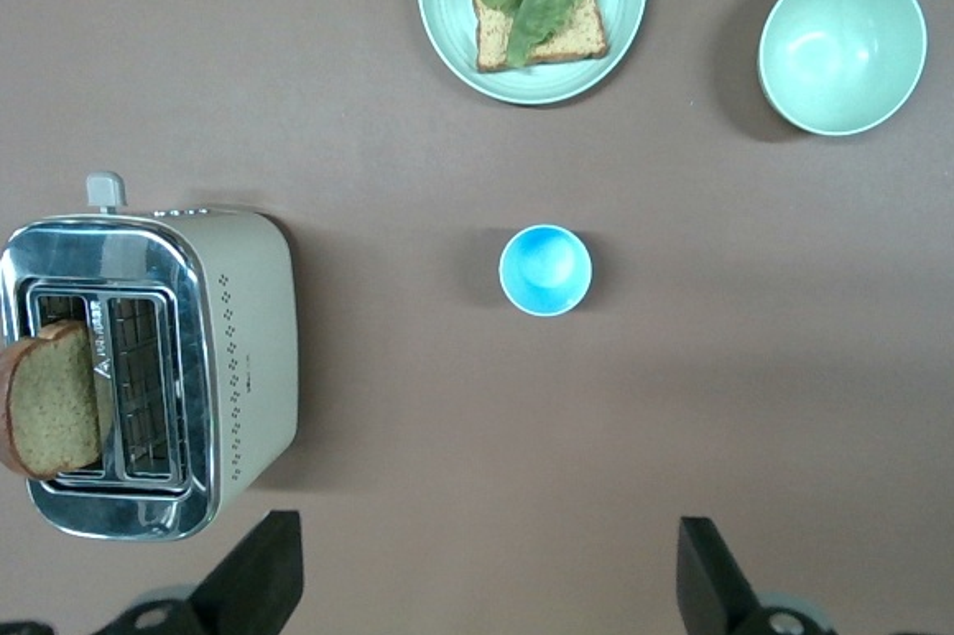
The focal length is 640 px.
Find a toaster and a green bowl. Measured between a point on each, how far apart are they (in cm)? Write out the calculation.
Toaster: at (185, 298), depth ≈ 45.3 cm
Green bowl: at (846, 38), depth ≈ 55.6 cm
Offset across the image ≈ 57.3 cm
Depth offset = 55.6 - 45.3 = 10.3 cm
Distance = sqrt(offset across the image^2 + depth offset^2) = sqrt(57.3^2 + 10.3^2) = 58.2 cm
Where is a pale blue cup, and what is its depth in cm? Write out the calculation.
Location: (546, 265)
Edge pixels: (499, 269), (591, 269)
Apparent span = 591 - 499 = 92 px
Physical span ≈ 8.5 cm
Distance = focal length * physical span / apparent span = 640 * 8.5 / 92 = 59.1 cm
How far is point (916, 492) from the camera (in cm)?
64.5
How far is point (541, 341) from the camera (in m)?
0.630
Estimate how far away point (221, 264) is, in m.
0.483
